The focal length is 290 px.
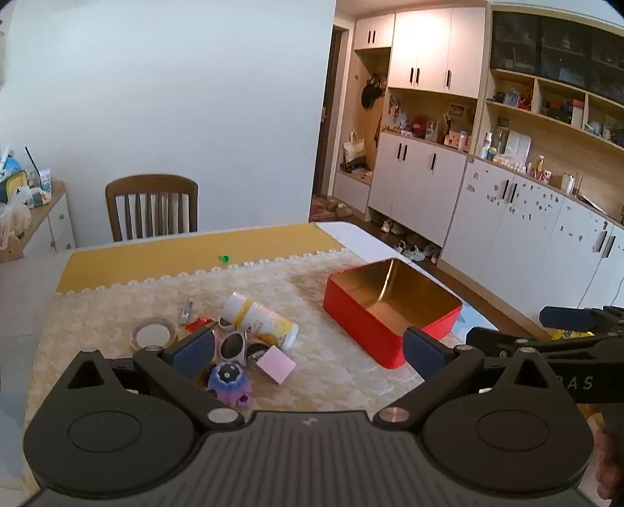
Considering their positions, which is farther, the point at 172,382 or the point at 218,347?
the point at 218,347

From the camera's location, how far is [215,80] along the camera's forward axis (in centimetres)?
106.5

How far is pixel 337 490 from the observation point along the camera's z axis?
0.037 meters

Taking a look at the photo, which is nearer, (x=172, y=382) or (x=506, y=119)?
(x=172, y=382)

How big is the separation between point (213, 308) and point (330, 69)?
322.8 cm

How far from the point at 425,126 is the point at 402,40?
881mm

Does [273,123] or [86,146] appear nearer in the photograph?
[86,146]

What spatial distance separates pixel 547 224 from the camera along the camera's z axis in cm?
141.5

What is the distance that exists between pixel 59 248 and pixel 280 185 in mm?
1106

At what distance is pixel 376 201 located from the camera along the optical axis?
282.2 cm

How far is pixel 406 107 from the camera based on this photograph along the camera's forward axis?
8.289 feet

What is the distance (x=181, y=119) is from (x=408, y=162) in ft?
6.384

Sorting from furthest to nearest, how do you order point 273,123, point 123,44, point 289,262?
point 273,123
point 123,44
point 289,262

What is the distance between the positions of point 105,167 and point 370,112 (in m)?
2.832

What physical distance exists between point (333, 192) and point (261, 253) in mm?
2893

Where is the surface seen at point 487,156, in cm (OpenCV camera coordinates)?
(136.4, -78.8, 182.5)

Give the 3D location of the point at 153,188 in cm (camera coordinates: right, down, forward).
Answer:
(-65.8, -30.2, 108.8)

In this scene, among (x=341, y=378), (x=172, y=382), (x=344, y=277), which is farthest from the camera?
(x=344, y=277)

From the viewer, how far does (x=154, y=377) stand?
0.232 ft

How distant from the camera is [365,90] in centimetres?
288.8

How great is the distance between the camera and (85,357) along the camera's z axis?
0.236ft

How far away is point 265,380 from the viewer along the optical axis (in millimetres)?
356

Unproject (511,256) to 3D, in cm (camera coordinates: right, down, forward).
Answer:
(141.4, -2.2, 168.5)
